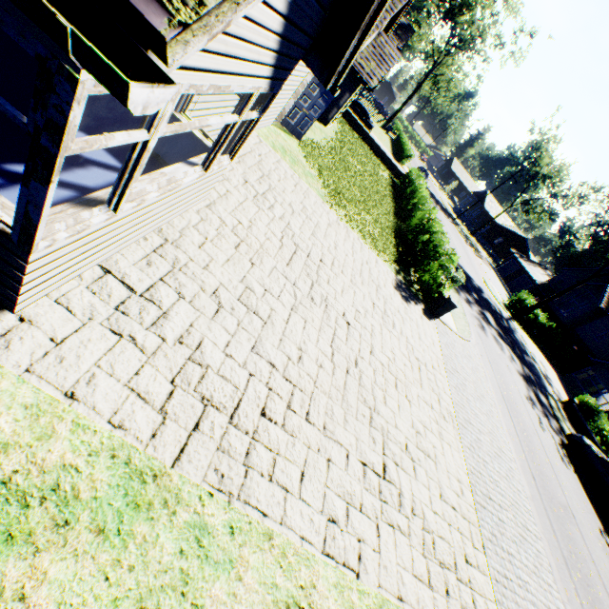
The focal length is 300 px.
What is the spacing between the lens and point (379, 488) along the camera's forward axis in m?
5.20

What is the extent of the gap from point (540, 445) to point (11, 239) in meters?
17.7

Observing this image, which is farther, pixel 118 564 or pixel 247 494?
pixel 247 494

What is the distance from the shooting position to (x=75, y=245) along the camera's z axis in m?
3.06

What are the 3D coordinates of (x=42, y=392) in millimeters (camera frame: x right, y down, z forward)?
(-2489, 836, 2891)

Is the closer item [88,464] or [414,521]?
[88,464]

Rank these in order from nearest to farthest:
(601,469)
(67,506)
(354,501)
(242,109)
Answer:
(67,506) < (242,109) < (354,501) < (601,469)

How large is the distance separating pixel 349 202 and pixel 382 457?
10541 millimetres

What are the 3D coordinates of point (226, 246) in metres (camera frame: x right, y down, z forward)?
(-1.52, -1.13, 5.98)

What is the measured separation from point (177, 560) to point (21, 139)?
18.3 feet

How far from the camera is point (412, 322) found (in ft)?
35.2

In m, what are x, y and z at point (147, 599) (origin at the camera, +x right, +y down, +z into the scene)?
(-1.35, 2.53, 2.62)

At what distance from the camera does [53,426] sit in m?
2.81

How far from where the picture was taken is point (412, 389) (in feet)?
26.1

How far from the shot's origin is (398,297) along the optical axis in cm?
1112

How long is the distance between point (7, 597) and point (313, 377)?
13.8ft

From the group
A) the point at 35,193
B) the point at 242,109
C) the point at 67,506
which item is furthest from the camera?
the point at 242,109

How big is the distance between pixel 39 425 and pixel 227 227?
4.56 m

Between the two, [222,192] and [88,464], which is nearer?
[88,464]

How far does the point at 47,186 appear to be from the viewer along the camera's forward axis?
212 cm

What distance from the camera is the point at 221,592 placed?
2.98 metres

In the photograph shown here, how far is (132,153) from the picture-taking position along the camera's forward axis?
2.83 meters

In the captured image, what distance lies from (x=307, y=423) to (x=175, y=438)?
2.14 meters
